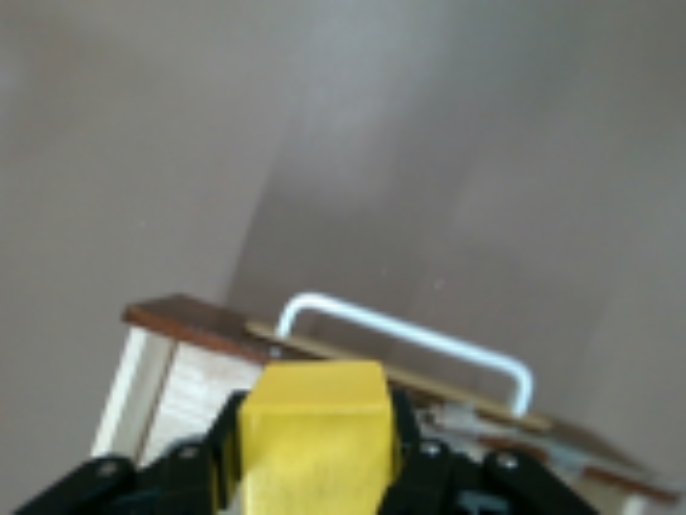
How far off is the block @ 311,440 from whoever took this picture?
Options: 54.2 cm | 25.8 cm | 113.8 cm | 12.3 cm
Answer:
12.3 cm
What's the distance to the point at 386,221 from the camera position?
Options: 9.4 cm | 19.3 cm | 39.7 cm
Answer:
39.7 cm
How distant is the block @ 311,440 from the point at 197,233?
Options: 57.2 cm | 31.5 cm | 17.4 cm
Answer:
31.5 cm
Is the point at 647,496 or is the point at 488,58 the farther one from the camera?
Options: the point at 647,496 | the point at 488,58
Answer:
the point at 488,58
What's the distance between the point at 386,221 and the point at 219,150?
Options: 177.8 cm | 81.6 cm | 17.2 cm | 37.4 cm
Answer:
17.2 cm
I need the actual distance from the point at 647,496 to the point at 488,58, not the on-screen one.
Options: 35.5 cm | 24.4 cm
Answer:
35.5 cm
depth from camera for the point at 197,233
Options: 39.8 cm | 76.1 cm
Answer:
39.8 cm
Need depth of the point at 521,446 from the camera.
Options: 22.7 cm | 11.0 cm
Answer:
22.7 cm
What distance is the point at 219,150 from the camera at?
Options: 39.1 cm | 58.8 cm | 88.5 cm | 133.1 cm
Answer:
39.1 cm
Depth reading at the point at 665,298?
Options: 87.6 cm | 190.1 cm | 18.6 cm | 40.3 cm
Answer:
40.3 cm
